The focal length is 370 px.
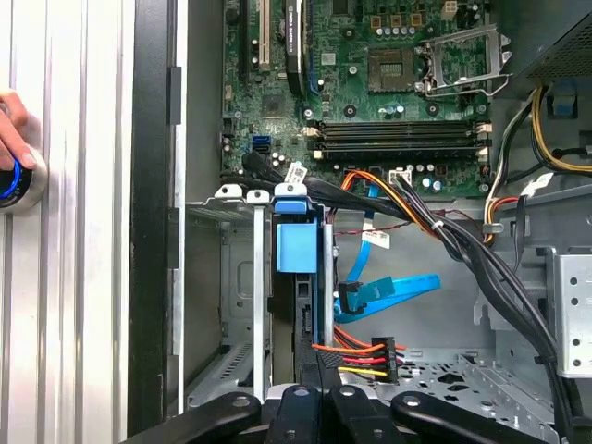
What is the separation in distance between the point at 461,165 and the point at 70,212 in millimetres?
387

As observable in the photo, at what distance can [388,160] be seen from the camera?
0.325 metres

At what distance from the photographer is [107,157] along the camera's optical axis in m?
0.377

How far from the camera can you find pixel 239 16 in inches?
13.73

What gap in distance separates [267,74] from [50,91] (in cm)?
23.7

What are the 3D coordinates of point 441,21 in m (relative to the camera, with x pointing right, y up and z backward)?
(0.137, 0.189, -0.336)

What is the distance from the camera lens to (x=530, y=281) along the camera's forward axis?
32.5cm

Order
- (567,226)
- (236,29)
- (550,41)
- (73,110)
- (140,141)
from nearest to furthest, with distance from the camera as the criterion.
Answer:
1. (140,141)
2. (567,226)
3. (550,41)
4. (236,29)
5. (73,110)

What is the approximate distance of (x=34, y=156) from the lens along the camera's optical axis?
36.7 centimetres

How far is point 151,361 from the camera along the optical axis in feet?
0.601

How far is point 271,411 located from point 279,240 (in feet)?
0.333

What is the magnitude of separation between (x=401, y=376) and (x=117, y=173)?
0.331 m

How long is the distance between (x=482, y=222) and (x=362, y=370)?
208 millimetres

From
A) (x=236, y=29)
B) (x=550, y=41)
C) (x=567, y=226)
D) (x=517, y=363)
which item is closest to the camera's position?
(x=567, y=226)

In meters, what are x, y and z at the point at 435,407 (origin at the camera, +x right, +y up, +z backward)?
(0.041, -0.052, -0.105)

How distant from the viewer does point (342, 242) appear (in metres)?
0.344

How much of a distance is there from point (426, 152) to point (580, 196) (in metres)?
0.118

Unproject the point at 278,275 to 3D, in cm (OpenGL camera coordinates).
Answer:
(-0.8, -2.7, -20.2)

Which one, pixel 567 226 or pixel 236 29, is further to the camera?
pixel 236 29

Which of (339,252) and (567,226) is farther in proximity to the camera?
(339,252)

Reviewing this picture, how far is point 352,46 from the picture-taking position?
342mm

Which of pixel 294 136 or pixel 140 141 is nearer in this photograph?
pixel 140 141

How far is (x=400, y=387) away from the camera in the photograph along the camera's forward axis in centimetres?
27.9
